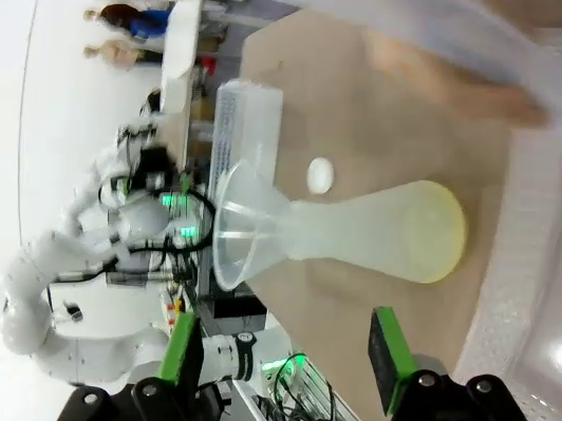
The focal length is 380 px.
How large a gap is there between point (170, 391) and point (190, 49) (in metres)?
1.64

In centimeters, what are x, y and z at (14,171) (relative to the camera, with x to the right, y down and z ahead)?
(-271.0, -43.0, 322.1)

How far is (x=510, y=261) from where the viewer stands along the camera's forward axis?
23.7 cm

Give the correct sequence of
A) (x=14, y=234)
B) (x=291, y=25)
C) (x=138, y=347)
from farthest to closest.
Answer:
(x=14, y=234), (x=138, y=347), (x=291, y=25)

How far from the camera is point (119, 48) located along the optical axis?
3328 millimetres

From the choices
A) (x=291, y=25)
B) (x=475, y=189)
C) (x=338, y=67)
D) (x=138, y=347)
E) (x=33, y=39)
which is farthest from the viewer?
(x=33, y=39)

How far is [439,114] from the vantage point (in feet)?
1.23

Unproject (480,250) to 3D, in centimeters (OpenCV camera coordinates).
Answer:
(18.8, 3.6, 32.6)

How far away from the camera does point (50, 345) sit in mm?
664

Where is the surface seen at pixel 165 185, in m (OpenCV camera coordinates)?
(-0.199, -0.045, 0.638)

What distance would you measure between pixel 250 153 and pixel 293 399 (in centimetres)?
57.8

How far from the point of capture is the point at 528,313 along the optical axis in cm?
26.5

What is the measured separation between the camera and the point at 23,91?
306.8cm

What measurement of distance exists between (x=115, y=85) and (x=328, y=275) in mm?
3657

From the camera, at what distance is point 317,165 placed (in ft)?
1.90

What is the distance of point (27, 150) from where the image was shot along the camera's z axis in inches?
127.87

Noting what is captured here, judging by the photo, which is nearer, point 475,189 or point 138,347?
point 475,189

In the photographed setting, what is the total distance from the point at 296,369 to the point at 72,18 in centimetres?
384.2

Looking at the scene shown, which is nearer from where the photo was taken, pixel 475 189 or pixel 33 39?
pixel 475 189

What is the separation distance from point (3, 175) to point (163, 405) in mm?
4183

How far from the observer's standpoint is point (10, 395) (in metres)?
2.36

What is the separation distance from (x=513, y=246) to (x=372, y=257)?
0.409 feet

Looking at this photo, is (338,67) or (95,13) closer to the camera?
(338,67)
